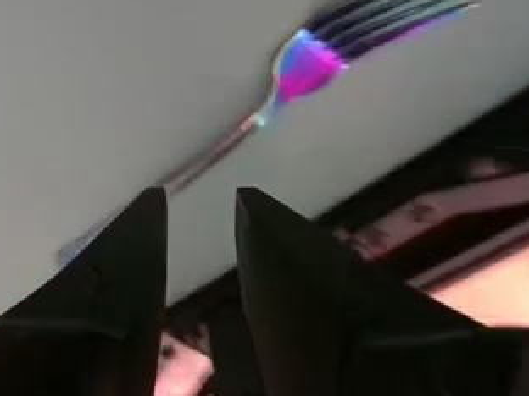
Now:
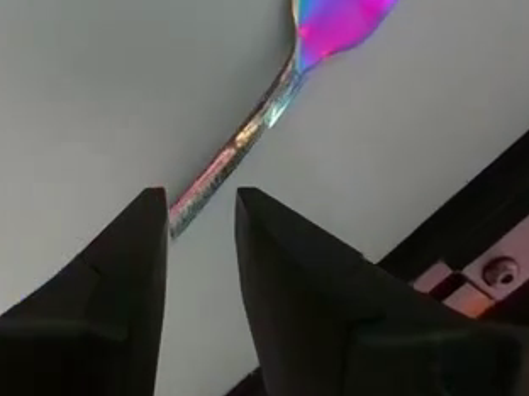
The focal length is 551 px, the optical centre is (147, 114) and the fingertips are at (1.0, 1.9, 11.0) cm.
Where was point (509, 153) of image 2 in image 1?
[398, 167]
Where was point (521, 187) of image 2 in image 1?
[398, 191]
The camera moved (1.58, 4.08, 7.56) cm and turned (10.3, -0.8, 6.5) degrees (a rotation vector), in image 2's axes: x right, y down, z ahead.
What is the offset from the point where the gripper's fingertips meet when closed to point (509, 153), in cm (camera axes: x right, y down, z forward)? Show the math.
In image 1: (398, 167)
Lens distortion: small
With the camera's turn undone = (398, 167) rotated by (-10.3, 0.8, -6.5) degrees = (425, 240)
Parallax in y = 240 - 153 = 87 px
Pixels from centre = 240 - 114 = 126 px
Depth = (focal length * move down - pixels from centre * move ahead) / parallax = (551 * 4.08 - 126 * 7.56) / 87 = (2248.08 - 952.56) / 87 = 1295.52 / 87 = 14.9 cm
Right of the camera = (x - centre x) * depth / focal length = (509 - 147) * 14.9 / 551 = 9.8 cm
Down from the camera = (y - centre y) * depth / focal length = (153 - 114) * 14.9 / 551 = 1.1 cm
From the fingertips = (right, down, depth) - fingertips = (9.8, 1.1, 14.9) - (1.0, 1.9, 11.0) = (8.8, -0.8, 3.9) cm
Between the fingers? no
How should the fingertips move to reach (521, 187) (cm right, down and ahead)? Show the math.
In image 1: (398, 191)
Lens distortion: small
With the camera's turn undone = (398, 191) rotated by (-10.3, 0.8, -6.5) degrees = (430, 265)
Parallax in x = 430 - 521 = -91 px
Pixels from centre = 430 - 147 = 283 px
Depth = (focal length * move right - pixels from centre * move ahead) / parallax = (551 * 1.58 - 283 * 7.56) / (-91) = (870.58 - 2139.48) / (-91) = -1268.9 / (-91) = 13.9 cm
Right of the camera = (x - centre x) * depth / focal length = (521 - 147) * 13.9 / 551 = 9.4 cm
Down from the camera = (y - centre y) * depth / focal length = (187 - 114) * 13.9 / 551 = 1.8 cm
From the fingertips = (right, down, depth) - fingertips = (9.4, 1.8, 13.9) - (1.0, 1.9, 11.0) = (8.4, -0.1, 2.9) cm
Between the fingers? no
